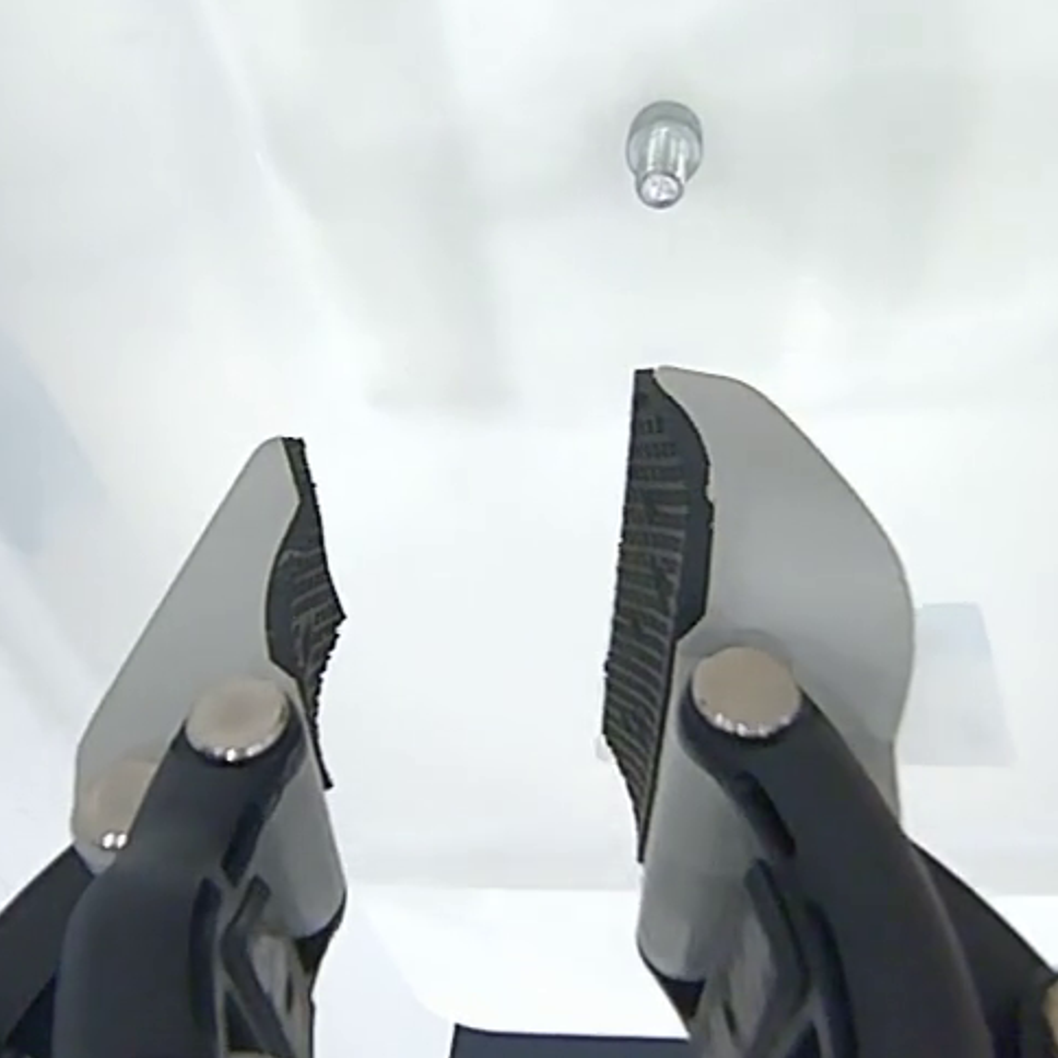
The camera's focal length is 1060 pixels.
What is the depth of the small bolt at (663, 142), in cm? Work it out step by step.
Physical size ≈ 1.7 cm
Edge pixels: (663, 101), (663, 208)
Apparent size = 208 − 101 = 107 px
Depth = focal length × physical size ÷ apparent size = 1060 × 1.7 ÷ 107 = 16.8 cm
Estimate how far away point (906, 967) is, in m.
0.068
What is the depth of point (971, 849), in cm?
14.3
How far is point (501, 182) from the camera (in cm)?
18.7
